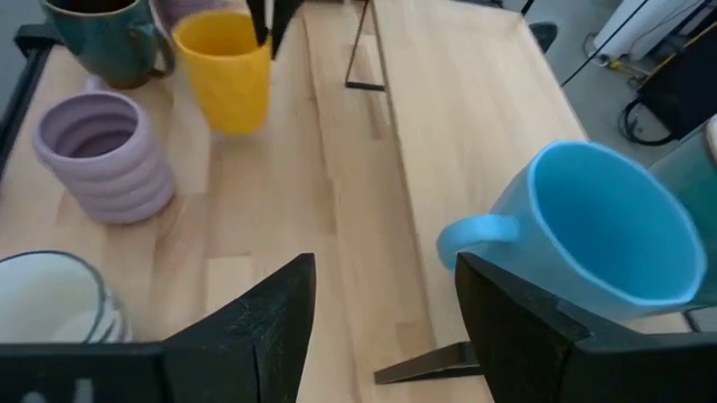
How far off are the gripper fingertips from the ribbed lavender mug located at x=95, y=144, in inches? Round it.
My estimate: 14 in.
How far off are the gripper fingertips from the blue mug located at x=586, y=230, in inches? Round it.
My estimate: 7 in.
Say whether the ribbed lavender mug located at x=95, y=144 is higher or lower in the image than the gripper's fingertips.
The ribbed lavender mug located at x=95, y=144 is higher in the image.
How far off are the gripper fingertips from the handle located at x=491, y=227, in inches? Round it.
My estimate: 3 in.
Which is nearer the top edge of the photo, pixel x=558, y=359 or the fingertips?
The fingertips are nearer the top of the photo than pixel x=558, y=359.
